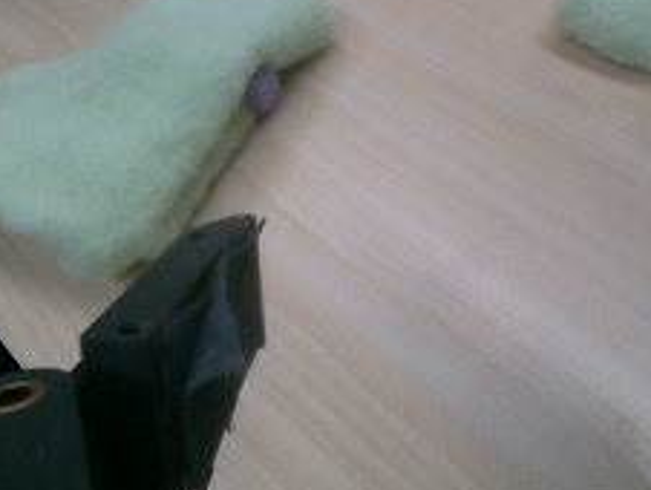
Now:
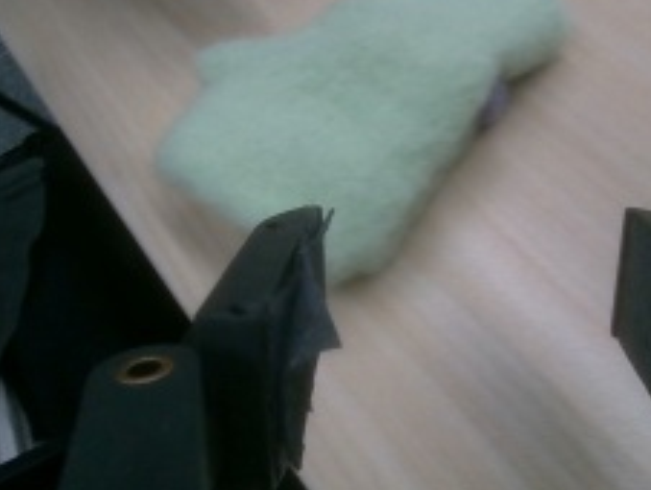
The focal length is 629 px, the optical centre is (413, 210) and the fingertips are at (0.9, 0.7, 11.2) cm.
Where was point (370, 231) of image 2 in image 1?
[135, 218]
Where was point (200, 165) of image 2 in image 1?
out of view
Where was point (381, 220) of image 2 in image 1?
[145, 207]
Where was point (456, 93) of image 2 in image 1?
[211, 85]
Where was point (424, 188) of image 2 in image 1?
[192, 174]
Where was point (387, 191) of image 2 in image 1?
[150, 180]
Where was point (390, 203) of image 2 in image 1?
[153, 190]
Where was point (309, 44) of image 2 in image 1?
[87, 59]
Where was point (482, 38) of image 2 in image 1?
[240, 33]
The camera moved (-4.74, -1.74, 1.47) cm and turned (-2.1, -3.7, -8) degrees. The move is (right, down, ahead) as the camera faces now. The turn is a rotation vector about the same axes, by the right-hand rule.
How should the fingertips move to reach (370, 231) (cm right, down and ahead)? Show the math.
In image 1: (135, 218)
Lens distortion: small
With the camera's turn undone = (135, 218) rotated by (2.1, 3.7, 8) degrees = (185, 160)
Shift in x = 185 − 370 = -185 px
Pixels from centre = 185 − 413 = -228 px
Depth = (focal length × move right − pixels from centre × move ahead) ÷ shift = (629 × (-4.74) − (-228) × 1.47) ÷ (-185) = (-2981.46 − (-335.16)) ÷ (-185) = -2646.3 ÷ (-185) = 14.3 cm
Right of the camera = (x − centre x) × depth ÷ focal length = (370 − 413) × 14.3 ÷ 629 = -1.0 cm
Down from the camera = (y − centre y) × depth ÷ focal length = (231 − 210) × 14.3 ÷ 629 = 0.5 cm
Offset = (right, down, depth) − fingertips = (-1.0, 0.5, 14.3) − (0.9, 0.7, 11.2) = (-1.9, -0.2, 3.1) cm
Between the fingers? no
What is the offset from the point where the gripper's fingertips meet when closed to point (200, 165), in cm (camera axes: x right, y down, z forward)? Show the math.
In image 1: out of view, so can't triangulate
Estimated depth ≈ 14.9 cm
Right of the camera = (x − centre x) × depth ÷ focal length = (200 − 413) × 14.9 ÷ 629 = -5.0 cm
Down from the camera = (y − centre y) × depth ÷ focal length = (165 − 210) × 14.9 ÷ 629 = -1.1 cm
Offset = (right, down, depth) − fingertips = (-5.0, -1.1, 14.9) − (0.9, 0.7, 11.2) = (-5.9, -1.8, 3.7) cm
Between the fingers? no
